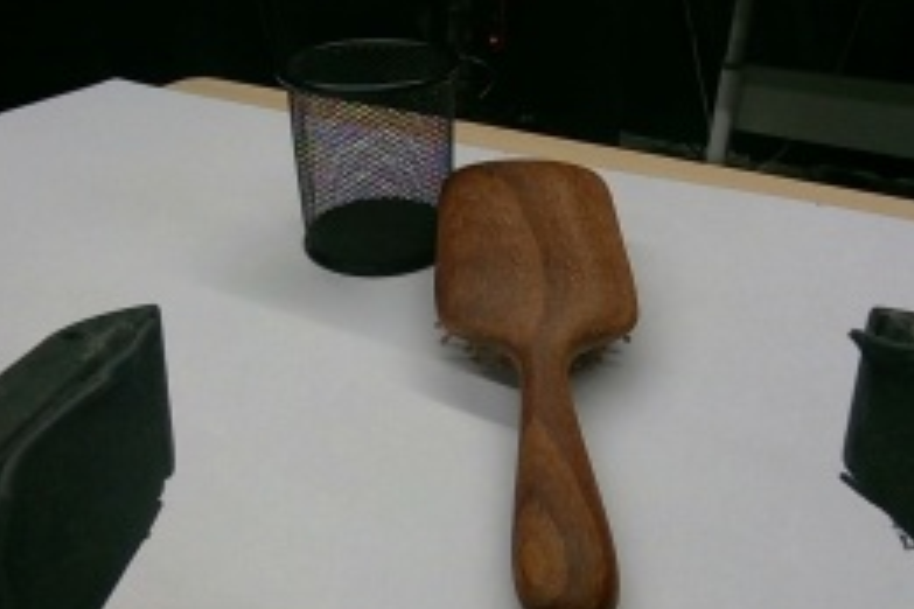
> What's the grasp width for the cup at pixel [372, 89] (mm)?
around 75 millimeters
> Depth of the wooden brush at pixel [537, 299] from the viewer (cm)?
around 29 centimeters
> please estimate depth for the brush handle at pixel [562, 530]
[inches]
around 9 inches
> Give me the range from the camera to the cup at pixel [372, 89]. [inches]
around 13 inches
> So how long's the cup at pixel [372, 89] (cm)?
around 13 centimeters
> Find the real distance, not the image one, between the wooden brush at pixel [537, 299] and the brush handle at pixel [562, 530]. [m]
around 0.10 meters
